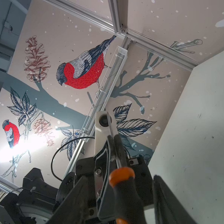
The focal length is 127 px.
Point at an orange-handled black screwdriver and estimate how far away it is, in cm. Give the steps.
Position in the image: (122, 177)
Edge pixels: (109, 183), (134, 178)
Span in the image = √((134 - 109)² + (183 - 178)²) = 25 px
Physical span ≈ 2.0 cm
Distance from the camera = focal length · physical span / span in the image = 127 · 2.0 / 25 = 10.2 cm
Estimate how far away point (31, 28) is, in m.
0.722
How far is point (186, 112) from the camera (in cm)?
47.4
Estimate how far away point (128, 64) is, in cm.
68.4
